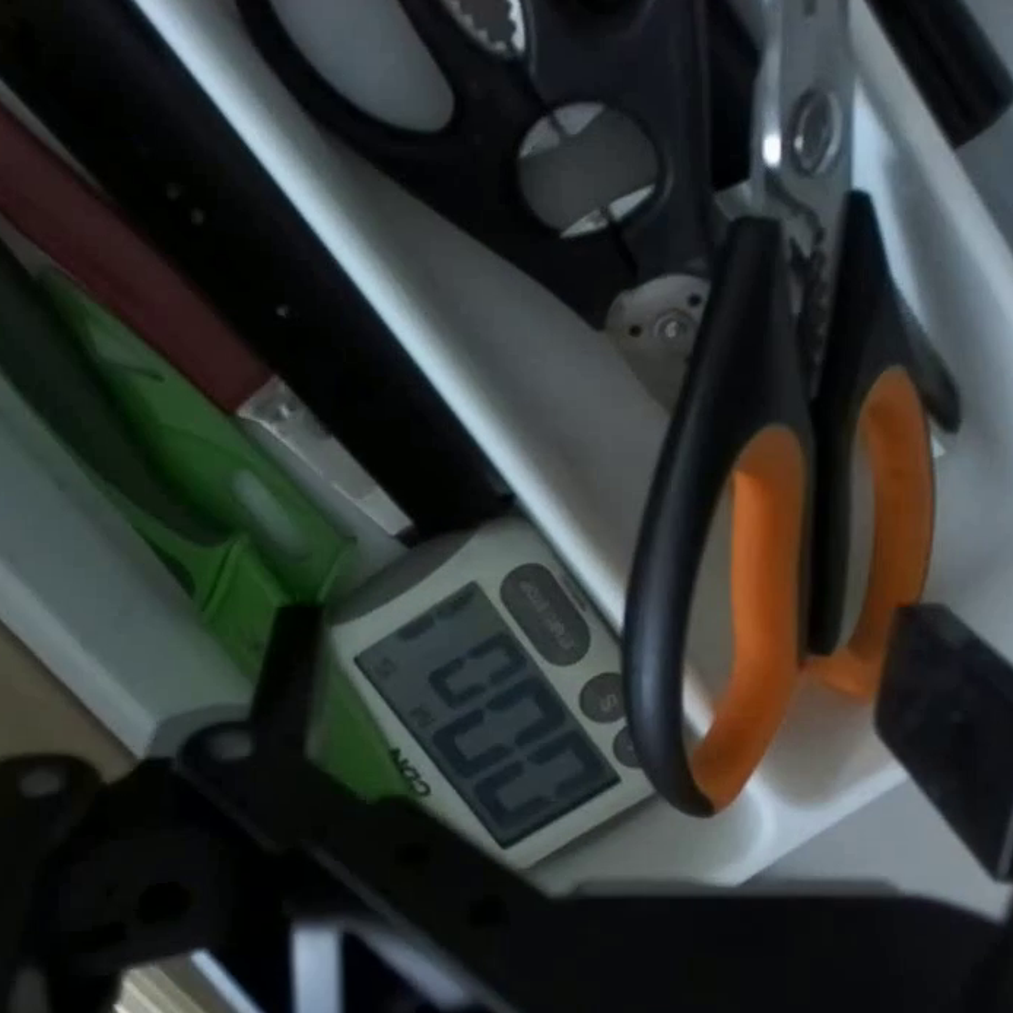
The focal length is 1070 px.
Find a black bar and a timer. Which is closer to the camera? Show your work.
Black bar: at (275, 292), depth ≈ 22.3 cm
Timer: at (483, 714), depth ≈ 25.1 cm
Comparison: 22.3 < 25.1
Closer to the camera: black bar
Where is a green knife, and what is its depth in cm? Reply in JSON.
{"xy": [186, 469], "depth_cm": 24.0}
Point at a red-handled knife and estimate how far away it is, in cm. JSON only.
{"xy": [98, 235], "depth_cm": 22.4}
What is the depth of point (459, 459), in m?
0.229
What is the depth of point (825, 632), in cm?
21.6
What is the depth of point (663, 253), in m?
0.215
